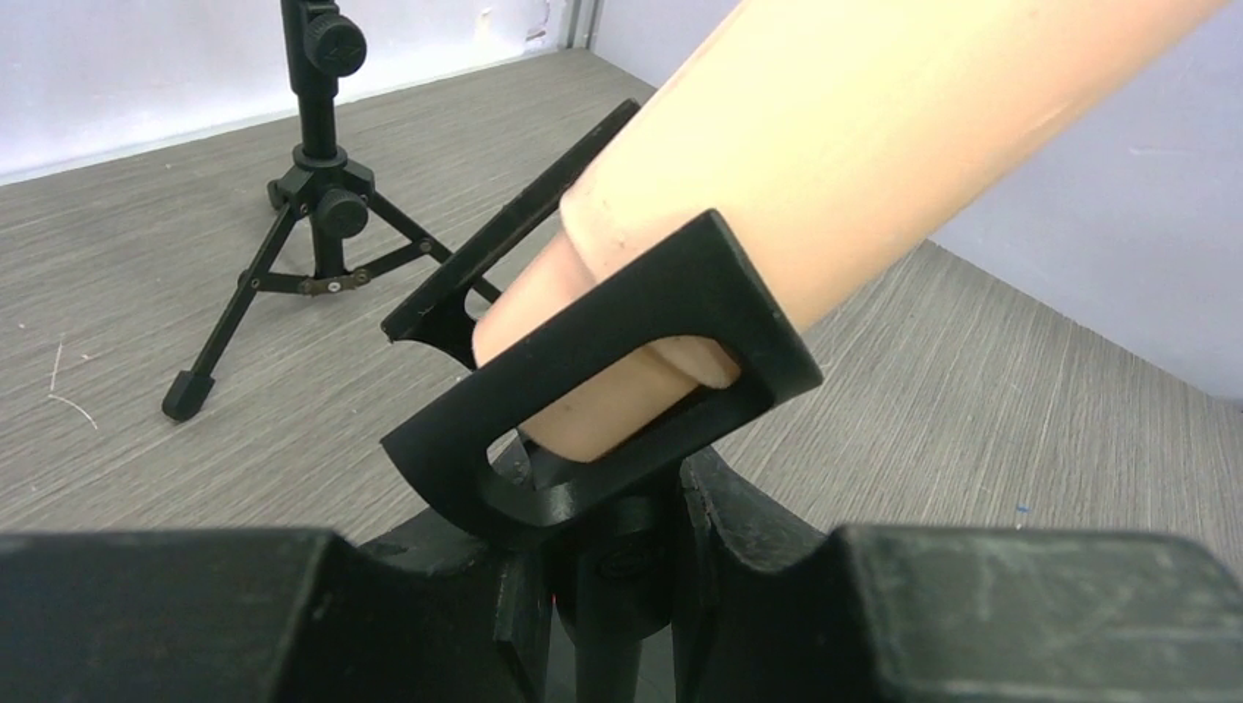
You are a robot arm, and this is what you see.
Could you check which is nearer to the camera, the clip stand at (326,191) or the black U-shaped plastic clip at (688,292)?
A. the black U-shaped plastic clip B. the clip stand
Answer: A
What would the black U-shaped plastic clip at (688,292) measure tip to tip?
A. 23 millimeters B. 43 millimeters
Answer: B
